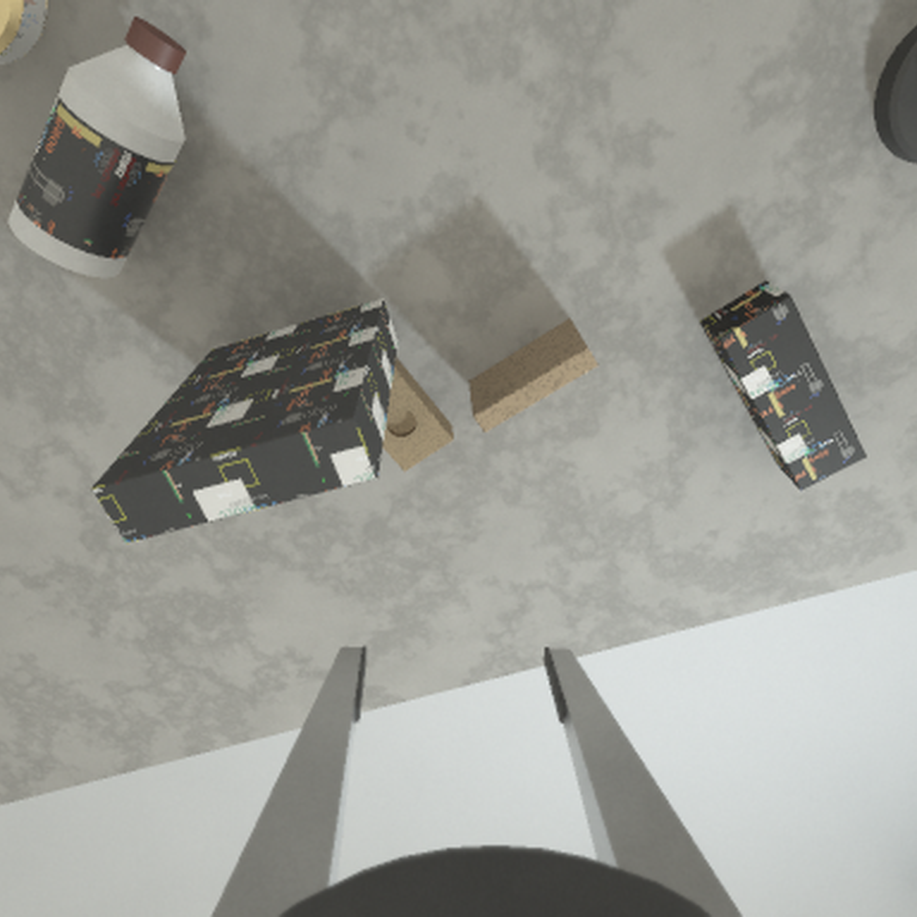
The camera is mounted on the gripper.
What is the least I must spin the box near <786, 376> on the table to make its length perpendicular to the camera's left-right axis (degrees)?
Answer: 31
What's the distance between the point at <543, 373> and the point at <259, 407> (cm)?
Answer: 19
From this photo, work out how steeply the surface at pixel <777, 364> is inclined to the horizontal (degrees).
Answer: 0
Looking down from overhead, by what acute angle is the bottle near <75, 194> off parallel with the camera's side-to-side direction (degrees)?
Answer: 53
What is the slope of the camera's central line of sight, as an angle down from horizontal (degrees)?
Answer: 62
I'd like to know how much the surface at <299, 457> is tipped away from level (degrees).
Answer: 0
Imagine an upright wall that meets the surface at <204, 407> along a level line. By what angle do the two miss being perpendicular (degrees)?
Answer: 90
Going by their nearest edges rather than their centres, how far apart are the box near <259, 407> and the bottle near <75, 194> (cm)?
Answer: 8
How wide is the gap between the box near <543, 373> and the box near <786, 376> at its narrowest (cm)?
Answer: 9
